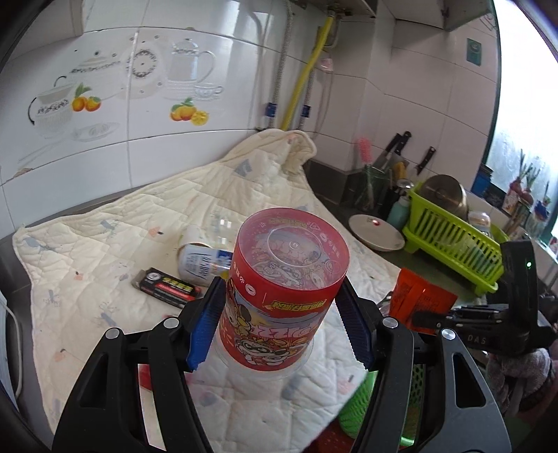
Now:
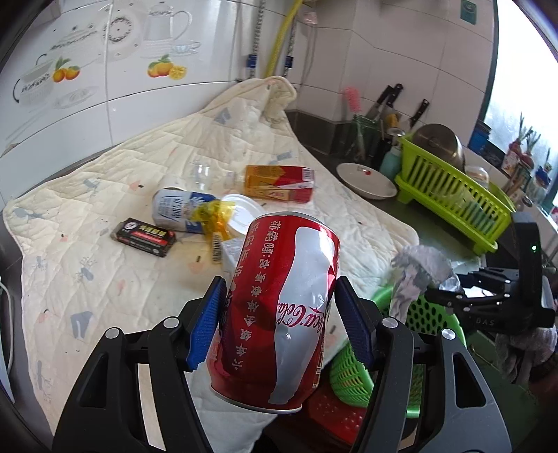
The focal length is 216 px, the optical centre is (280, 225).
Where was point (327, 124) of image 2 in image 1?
[339, 174]
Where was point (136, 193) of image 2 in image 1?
[155, 240]
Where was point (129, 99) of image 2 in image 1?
[150, 142]
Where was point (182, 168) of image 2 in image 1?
[202, 218]
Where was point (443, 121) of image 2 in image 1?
[449, 169]
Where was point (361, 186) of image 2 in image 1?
[372, 239]
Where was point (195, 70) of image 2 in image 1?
[216, 117]
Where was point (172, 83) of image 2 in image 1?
[194, 128]
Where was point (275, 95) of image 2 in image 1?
[295, 149]
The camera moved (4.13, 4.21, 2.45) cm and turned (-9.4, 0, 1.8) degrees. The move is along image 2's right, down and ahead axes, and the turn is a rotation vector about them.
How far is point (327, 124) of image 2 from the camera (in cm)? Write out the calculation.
Same point in image 1: (339, 174)
Lens distortion: too large to triangulate
Depth by eye ≈ 67.6 cm
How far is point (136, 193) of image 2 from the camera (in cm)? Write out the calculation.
Same point in image 1: (155, 240)
Lens distortion: too large to triangulate
Depth by eye ≈ 38.4 cm
